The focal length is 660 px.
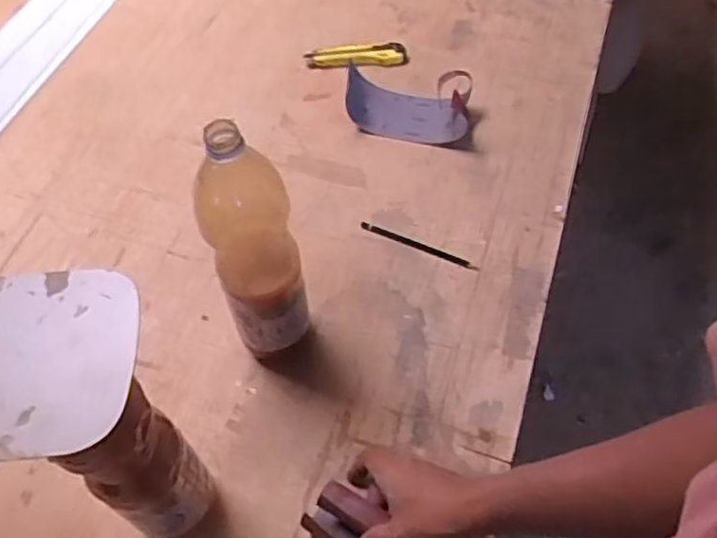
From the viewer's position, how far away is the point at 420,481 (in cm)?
59.5

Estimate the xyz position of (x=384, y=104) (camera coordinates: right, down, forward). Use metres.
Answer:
(0.039, -0.252, 1.013)

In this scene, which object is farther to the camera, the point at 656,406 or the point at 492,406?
the point at 656,406

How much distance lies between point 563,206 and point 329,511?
495mm

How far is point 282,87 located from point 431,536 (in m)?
0.73

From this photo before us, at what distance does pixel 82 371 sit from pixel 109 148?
685 millimetres

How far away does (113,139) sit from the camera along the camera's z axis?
101.8 centimetres

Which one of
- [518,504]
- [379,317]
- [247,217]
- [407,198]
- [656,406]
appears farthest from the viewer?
[656,406]

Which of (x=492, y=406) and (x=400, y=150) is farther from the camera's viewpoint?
(x=400, y=150)

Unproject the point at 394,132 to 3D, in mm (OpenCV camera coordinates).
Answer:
(52, -205, 989)

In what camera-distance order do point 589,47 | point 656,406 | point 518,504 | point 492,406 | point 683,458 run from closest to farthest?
point 683,458 < point 518,504 < point 492,406 < point 589,47 < point 656,406

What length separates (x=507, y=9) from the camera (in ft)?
3.71

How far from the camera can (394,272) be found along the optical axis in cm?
85.1

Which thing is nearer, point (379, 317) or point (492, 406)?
point (492, 406)

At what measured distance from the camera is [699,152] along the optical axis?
198.7cm

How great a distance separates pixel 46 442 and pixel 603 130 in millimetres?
1925

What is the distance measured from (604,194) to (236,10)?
1.24 metres

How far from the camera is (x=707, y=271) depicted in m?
1.84

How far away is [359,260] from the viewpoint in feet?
2.85

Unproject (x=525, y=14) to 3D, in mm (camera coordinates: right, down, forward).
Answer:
(280, -428, 1116)

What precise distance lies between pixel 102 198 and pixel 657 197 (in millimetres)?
1599

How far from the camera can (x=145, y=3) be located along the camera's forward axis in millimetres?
1232

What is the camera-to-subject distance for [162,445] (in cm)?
55.4
